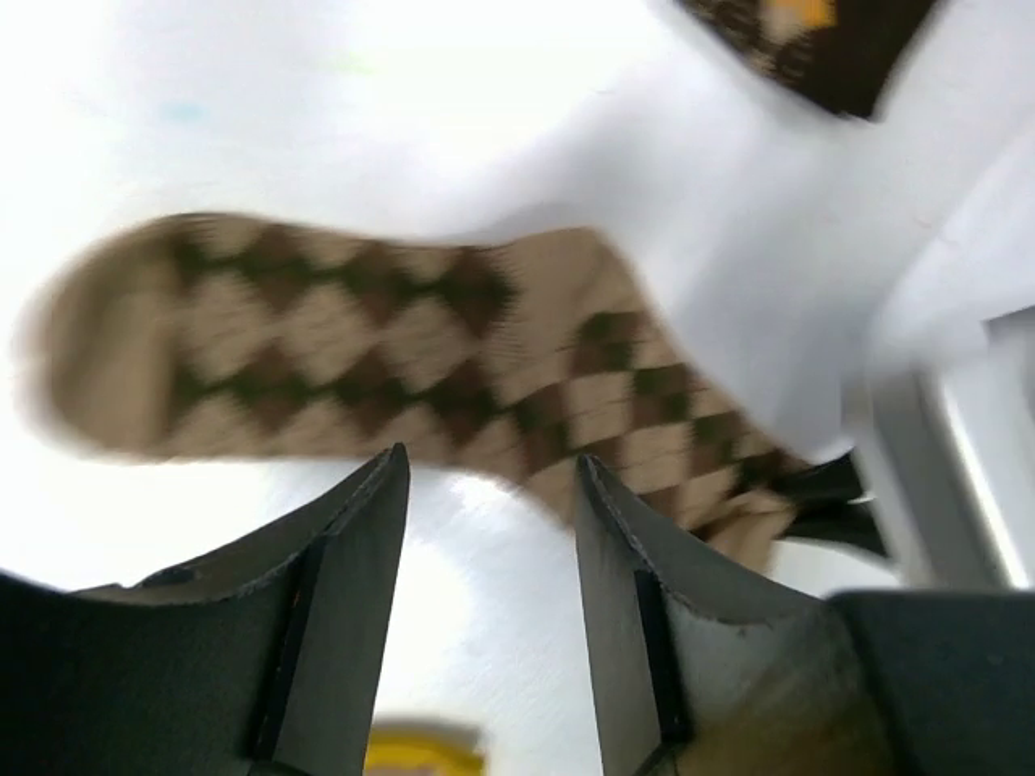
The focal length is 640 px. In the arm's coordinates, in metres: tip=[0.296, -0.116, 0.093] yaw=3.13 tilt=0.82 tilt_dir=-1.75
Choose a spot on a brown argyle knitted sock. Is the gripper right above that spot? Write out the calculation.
Brown argyle knitted sock: pixel (211, 335)
Spot straight below the gripper: (462, 426)
Error right in the image ≈ -0.080 m
Error up in the image ≈ 0.030 m
Image right, in the arm's axes = (cos(yaw), sin(yaw)) = (cos(3.13), sin(3.13)) = (-1.000, 0.012)
Image up, in the arm's axes = (-sin(yaw), cos(yaw)) = (-0.012, -1.000)
Move = error right × image right + error up × image up = -0.080 × (-1.000, 0.012) + 0.030 × (-0.012, -1.000) = (0.080, -0.031) m
New position = tip + move = (0.296, -0.116) + (0.080, -0.031) = (0.376, -0.147) m
Length of the move = √(0.080² + (-0.031)²) = 0.086 m
Lined up (within 0.02 m)? 0.086 ≥ 0.02, so no
